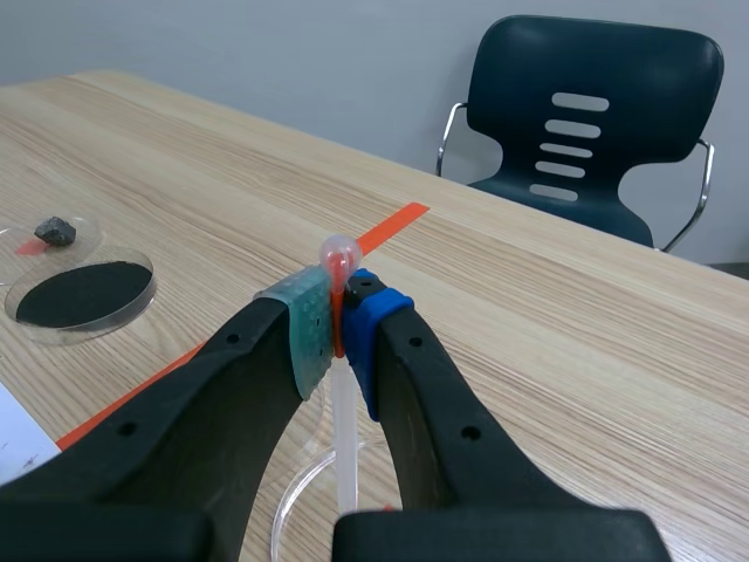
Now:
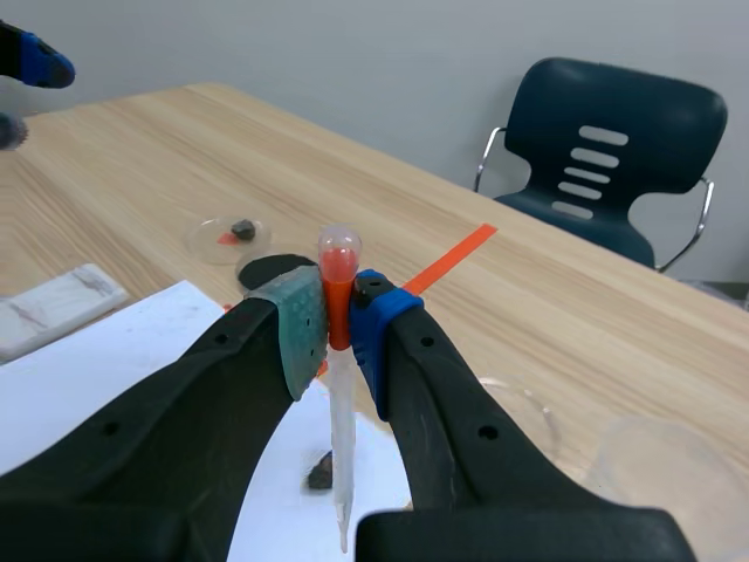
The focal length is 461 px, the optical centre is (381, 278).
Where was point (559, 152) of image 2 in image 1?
[532, 126]
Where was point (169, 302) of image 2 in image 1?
out of view
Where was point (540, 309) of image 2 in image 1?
[479, 316]
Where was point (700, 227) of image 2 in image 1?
[703, 199]
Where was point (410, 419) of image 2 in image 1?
on the gripper
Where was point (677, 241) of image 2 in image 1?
[677, 220]
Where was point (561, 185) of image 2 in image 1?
[538, 165]
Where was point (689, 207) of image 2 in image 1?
[689, 176]
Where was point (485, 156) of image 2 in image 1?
[445, 137]
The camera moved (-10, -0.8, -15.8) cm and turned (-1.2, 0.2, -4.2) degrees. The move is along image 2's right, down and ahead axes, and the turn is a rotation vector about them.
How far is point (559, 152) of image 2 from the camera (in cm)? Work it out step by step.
In image 1: (532, 126)
Lens distortion: small
With the camera's turn undone = (532, 126) rotated by (1.2, -0.2, 4.2) degrees = (542, 127)
Parallax in y = 127 - 152 = -25 px
Pixels from centre = 127 - 278 = -151 px
Depth = (focal length · move down - pixels from centre · move ahead) / parallax = (461 · (-0.8) - (-151) · (-15.8)) / (-25) = (-368.8 - 2385.8) / (-25) = -2754.6 / (-25) = 110.2 cm
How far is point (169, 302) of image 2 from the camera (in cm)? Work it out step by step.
In image 1: out of view, so can't triangulate
Depth ≈ 42.6 cm
